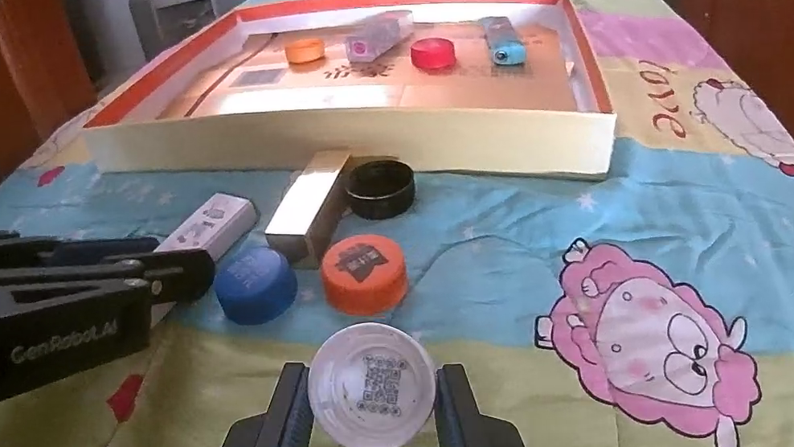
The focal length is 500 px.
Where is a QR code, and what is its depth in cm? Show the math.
Position in the image: (384, 371)
Opposite edges: (378, 413), (385, 356)
Apparent size = √((385 - 378)² + (413 - 356)²) = 57 px
Actual size ≈ 1.3 cm
Distance = focal length × actual size / apparent size = 500 × 1.3 / 57 = 11.4 cm
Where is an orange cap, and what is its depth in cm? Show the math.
Position in the image: (362, 269)
Opposite edges: (323, 283), (405, 267)
Apparent size = √((405 - 323)² + (283 - 267)²) = 84 px
Actual size ≈ 2.8 cm
Distance = focal length × actual size / apparent size = 500 × 2.8 / 84 = 16.7 cm
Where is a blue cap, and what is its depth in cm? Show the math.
Position in the image: (255, 284)
Opposite edges: (220, 303), (292, 267)
Apparent size = √((292 - 220)² + (303 - 267)²) = 80 px
Actual size ≈ 2.9 cm
Distance = focal length × actual size / apparent size = 500 × 2.9 / 80 = 18.1 cm
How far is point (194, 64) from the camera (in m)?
0.367
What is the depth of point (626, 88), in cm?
27.6
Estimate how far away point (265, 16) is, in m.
0.416
